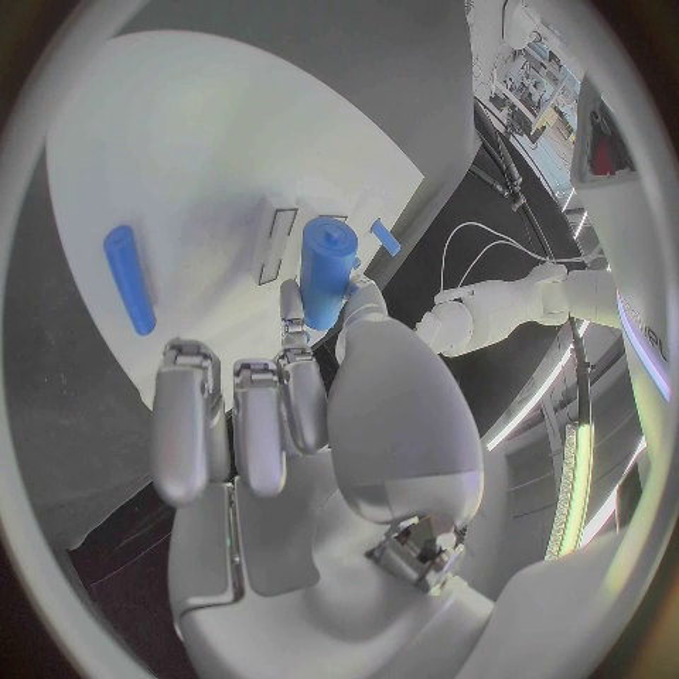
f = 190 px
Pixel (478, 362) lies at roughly 841 mm from the camera.
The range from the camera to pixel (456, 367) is 906 mm.
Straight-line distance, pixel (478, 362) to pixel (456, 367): 128 mm.
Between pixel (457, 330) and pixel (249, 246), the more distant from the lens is pixel (457, 330).
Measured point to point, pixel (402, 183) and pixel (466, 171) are 467 mm apart.
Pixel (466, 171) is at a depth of 435 mm.
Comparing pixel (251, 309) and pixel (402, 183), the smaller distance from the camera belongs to pixel (251, 309).
